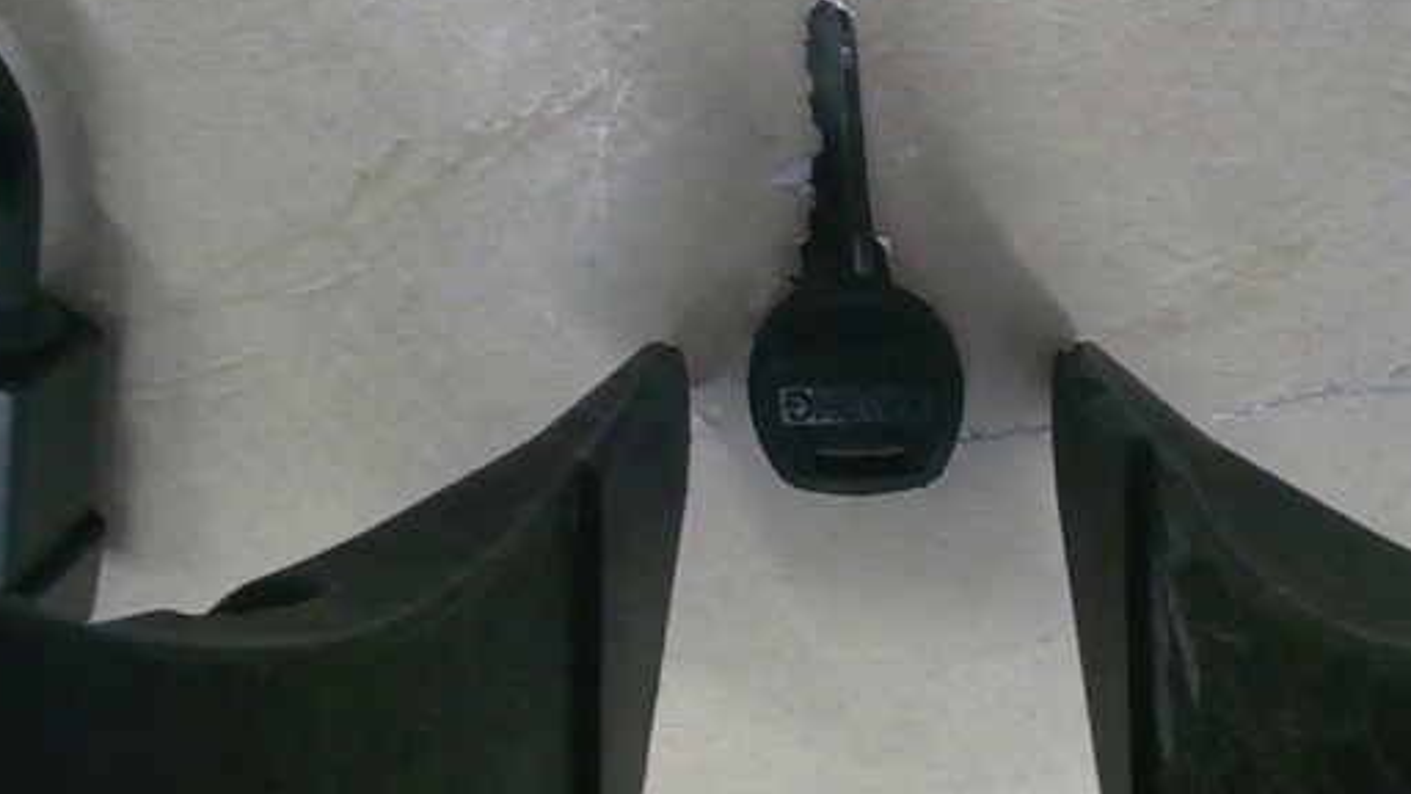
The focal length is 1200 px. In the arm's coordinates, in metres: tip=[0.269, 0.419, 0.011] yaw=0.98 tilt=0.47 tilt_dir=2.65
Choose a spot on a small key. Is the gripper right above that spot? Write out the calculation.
Small key: at (855, 376)
Where the gripper would land: (869, 365)
Offset right in the picture: about -0.001 m
Offset up in the picture: about 0.003 m
Picture right, in the arm's axes = (cos(yaw), sin(yaw)) = (cos(0.98), sin(0.98)) = (0.557, 0.830)
Picture up, in the arm's axes = (-sin(yaw), cos(yaw)) = (-0.830, 0.557)
Move = offset right * picture right + offset up * picture up = -0.001 * (0.557, 0.830) + 0.003 * (-0.830, 0.557) = (-0.003, 0.001) m
Goal = tip + move = (0.269, 0.419) + (-0.003, 0.001) = (0.266, 0.420) m
Length of the move = sqrt((-0.003)^2 + 0.001^2) = 0.003 m
Lined up (within 0.02 m)? 0.003 < 0.02, so yes
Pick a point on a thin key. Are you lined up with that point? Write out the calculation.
Thin key: at (839, 249)
Where the gripper would land: (869, 365)
Offset right in the picture: about -0.003 m
Offset up in the picture: about 0.016 m
Picture right, in the arm's axes = (cos(yaw), sin(yaw)) = (cos(0.98), sin(0.98)) = (0.557, 0.830)
Picture up, in the arm's axes = (-sin(yaw), cos(yaw)) = (-0.830, 0.557)
Move = offset right * picture right + offset up * picture up = -0.003 * (0.557, 0.830) + 0.016 * (-0.830, 0.557) = (-0.015, 0.006) m
Goal = tip + move = (0.269, 0.419) + (-0.015, 0.006) = (0.254, 0.425) m
Length of the move = sqrt((-0.015)^2 + 0.006^2) = 0.016 m
Lined up (within 0.02 m)? 0.016 < 0.02, so yes
